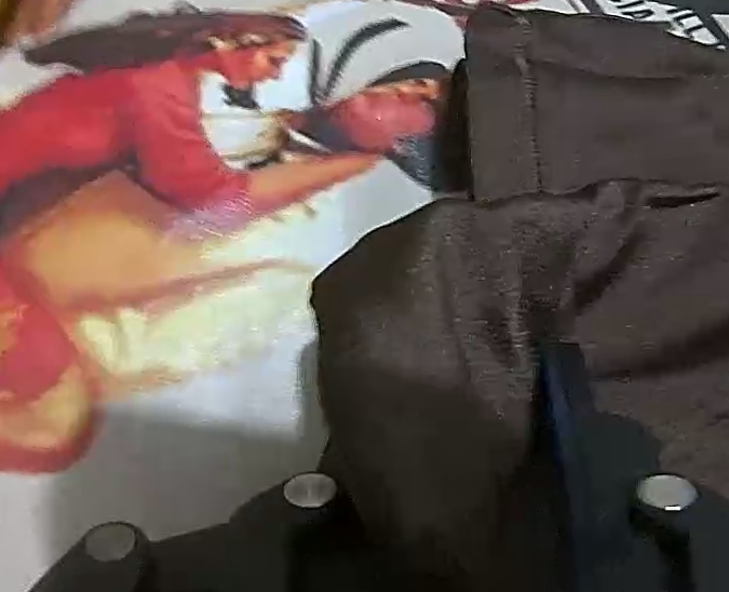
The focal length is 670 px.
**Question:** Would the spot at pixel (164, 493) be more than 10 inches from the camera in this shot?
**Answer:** no

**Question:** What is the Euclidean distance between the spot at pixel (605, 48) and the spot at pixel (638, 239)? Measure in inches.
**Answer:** around 2 inches

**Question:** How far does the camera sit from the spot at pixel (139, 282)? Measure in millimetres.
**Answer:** around 143 millimetres

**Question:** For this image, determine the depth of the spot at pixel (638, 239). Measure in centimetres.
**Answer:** around 12 centimetres

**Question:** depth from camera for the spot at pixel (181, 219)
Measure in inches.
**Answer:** around 6 inches

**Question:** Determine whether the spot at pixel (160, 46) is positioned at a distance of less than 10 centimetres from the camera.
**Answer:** no

